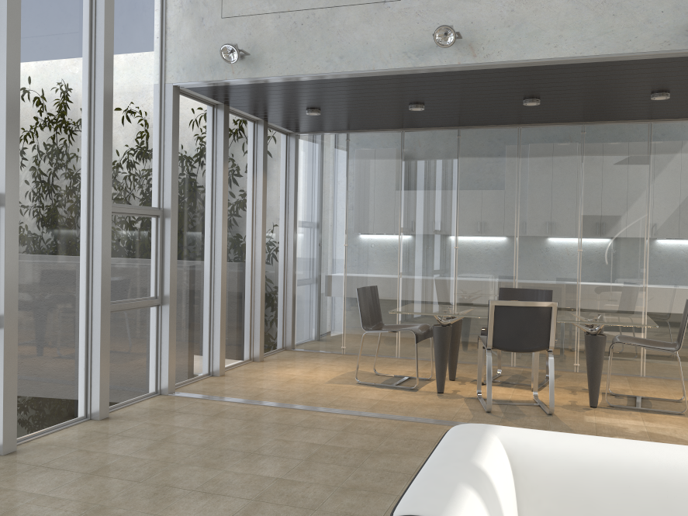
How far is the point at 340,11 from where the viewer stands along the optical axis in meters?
5.40

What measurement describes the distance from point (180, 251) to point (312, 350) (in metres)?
2.74

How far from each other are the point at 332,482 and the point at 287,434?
101 cm

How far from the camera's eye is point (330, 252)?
27.5ft

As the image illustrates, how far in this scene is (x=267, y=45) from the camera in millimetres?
5607

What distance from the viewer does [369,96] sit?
6.28 m

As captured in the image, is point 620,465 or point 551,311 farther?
point 551,311

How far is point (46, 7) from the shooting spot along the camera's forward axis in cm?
463

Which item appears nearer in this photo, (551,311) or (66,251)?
(66,251)

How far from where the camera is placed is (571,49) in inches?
192

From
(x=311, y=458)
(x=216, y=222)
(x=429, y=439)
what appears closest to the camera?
(x=311, y=458)

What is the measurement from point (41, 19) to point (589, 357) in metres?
4.94

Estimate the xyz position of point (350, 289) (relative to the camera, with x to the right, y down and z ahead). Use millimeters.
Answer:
(74, 383, 8296)

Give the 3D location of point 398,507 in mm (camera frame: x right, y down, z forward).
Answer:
(139, 642, 1771)

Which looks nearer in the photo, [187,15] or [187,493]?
[187,493]

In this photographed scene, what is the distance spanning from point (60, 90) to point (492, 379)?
476 centimetres

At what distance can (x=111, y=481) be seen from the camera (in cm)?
383

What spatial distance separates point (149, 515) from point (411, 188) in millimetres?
5430

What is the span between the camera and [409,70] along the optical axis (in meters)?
5.27

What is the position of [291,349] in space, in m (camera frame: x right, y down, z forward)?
(-0.66, 1.14, 8.56)

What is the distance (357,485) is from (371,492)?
123 millimetres

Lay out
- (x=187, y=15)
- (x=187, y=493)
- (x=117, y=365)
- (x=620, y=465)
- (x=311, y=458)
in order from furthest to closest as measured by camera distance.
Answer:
(x=187, y=15)
(x=117, y=365)
(x=311, y=458)
(x=187, y=493)
(x=620, y=465)

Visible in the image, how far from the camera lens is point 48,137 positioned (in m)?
4.68
